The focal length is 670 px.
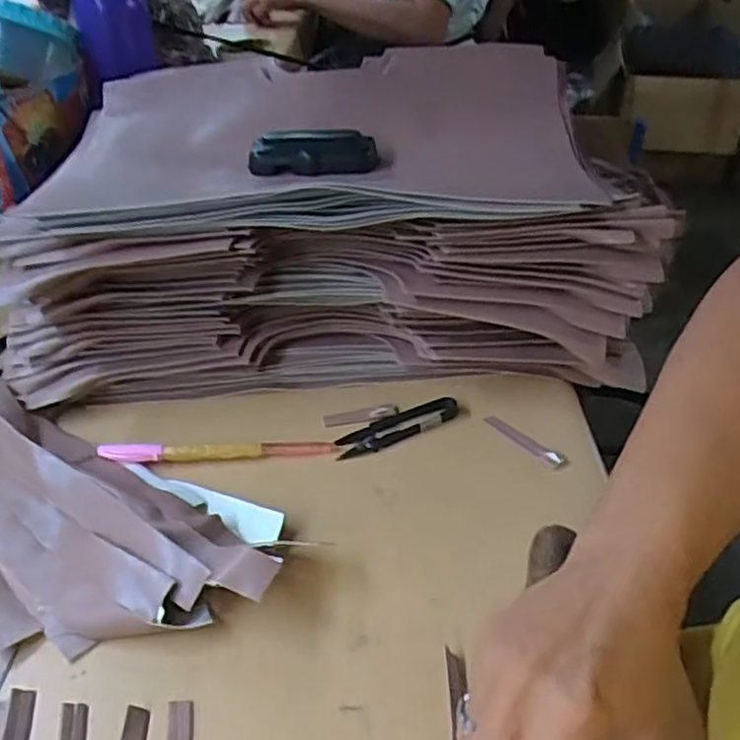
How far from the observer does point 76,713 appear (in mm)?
330

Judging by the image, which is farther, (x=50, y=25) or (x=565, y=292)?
(x=50, y=25)

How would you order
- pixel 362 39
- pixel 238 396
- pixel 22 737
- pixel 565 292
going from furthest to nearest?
1. pixel 362 39
2. pixel 238 396
3. pixel 565 292
4. pixel 22 737

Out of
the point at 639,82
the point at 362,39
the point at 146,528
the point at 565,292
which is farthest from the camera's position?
the point at 639,82

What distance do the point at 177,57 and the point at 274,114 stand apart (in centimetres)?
26.9

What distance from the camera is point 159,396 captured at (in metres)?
0.53

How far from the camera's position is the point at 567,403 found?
20.23 inches

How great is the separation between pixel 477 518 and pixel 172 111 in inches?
19.48

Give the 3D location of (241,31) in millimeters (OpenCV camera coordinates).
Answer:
(-231, -607, 1208)

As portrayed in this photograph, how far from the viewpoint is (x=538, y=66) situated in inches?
27.27

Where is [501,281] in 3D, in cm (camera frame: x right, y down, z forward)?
(9.2, -6.2, 47.3)

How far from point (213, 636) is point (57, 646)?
83mm

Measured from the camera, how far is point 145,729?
0.33 meters

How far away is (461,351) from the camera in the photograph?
50.2 centimetres

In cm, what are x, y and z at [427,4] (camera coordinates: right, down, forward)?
(10.1, -64.2, 118.3)

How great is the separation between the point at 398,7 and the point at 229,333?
0.88m

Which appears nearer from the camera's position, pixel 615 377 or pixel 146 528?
pixel 146 528

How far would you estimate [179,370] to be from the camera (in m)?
0.51

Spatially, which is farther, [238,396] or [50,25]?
[50,25]

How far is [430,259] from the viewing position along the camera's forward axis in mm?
483

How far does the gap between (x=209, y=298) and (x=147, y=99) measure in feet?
0.95

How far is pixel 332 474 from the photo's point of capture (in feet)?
1.50

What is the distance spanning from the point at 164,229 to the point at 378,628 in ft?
0.97
